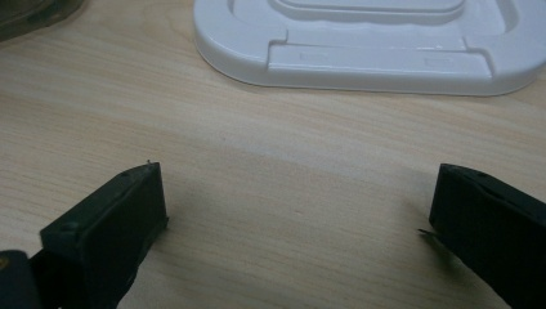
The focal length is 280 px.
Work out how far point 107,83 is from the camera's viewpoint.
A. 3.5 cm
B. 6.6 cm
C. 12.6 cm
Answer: C. 12.6 cm
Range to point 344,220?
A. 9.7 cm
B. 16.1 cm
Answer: A. 9.7 cm
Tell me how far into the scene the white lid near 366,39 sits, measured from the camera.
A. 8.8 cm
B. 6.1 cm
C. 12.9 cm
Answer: C. 12.9 cm
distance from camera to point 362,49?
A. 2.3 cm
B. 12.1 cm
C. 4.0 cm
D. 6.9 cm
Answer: B. 12.1 cm
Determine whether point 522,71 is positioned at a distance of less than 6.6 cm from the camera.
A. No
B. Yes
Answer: A. No
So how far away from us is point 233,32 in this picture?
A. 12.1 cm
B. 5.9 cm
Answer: A. 12.1 cm
